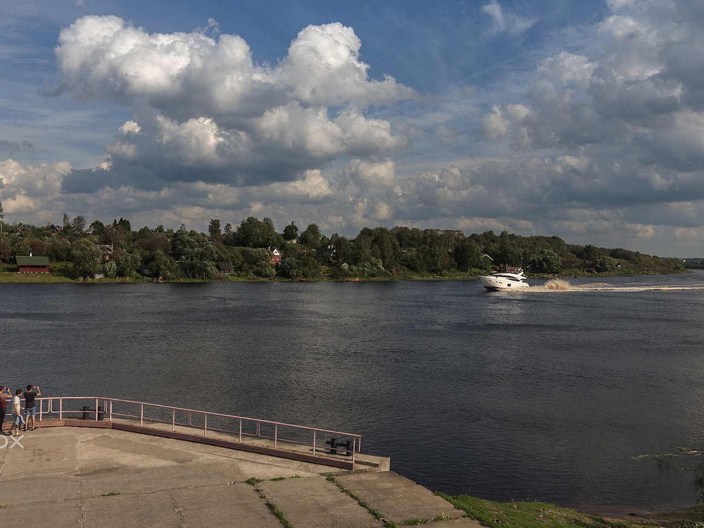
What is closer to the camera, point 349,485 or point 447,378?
point 349,485

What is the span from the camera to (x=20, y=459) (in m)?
20.2

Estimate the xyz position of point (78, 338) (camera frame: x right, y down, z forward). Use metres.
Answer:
(-31.32, 8.64, 62.09)

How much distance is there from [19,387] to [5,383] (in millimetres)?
1813

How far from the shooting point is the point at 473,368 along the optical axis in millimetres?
50131

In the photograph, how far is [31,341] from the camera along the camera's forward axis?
59.6 m

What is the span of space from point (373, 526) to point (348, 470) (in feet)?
16.4

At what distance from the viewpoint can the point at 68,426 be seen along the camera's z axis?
24.4 m

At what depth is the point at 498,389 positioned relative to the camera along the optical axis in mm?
42221

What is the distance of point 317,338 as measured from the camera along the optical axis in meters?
65.8

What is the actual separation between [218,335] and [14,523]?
51.9 m

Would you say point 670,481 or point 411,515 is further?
point 670,481

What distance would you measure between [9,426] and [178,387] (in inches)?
678

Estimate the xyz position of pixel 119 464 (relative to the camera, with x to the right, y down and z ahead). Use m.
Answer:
(-8.62, 7.45, 20.05)

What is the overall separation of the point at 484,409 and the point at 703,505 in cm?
1741

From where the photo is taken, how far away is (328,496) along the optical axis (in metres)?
18.1

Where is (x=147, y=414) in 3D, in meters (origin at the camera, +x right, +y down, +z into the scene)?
(-12.70, 9.35, 33.57)

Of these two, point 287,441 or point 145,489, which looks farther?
point 287,441

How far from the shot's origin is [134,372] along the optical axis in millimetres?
46145

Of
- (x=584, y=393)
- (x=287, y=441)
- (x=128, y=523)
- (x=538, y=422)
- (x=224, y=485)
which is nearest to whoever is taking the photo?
(x=128, y=523)

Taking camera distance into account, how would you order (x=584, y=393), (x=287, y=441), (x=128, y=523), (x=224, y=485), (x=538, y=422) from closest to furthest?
(x=128, y=523)
(x=224, y=485)
(x=287, y=441)
(x=538, y=422)
(x=584, y=393)

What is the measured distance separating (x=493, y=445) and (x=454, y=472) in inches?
186

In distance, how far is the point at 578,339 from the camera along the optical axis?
69.0 meters
